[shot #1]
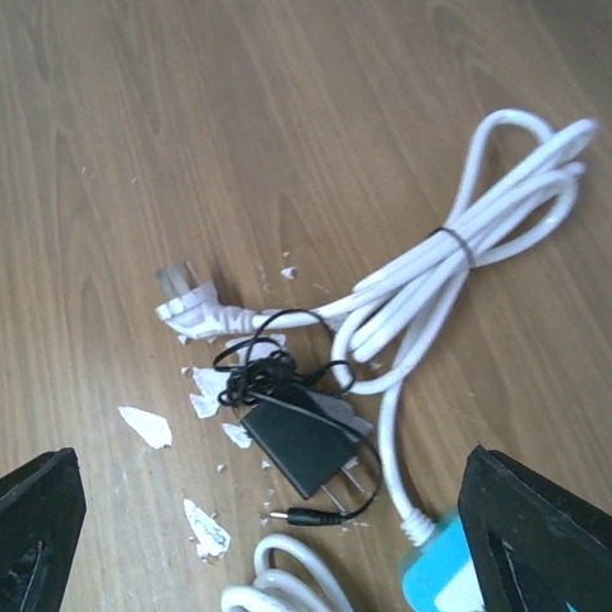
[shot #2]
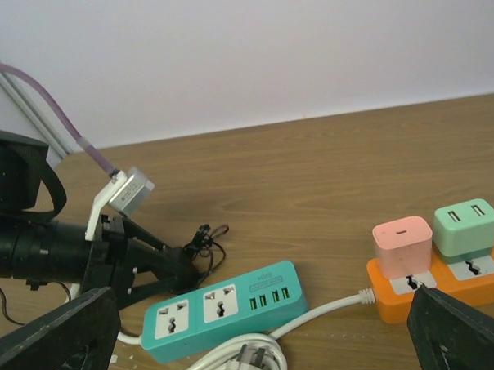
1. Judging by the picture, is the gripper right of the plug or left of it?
left
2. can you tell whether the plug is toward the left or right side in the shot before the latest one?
left
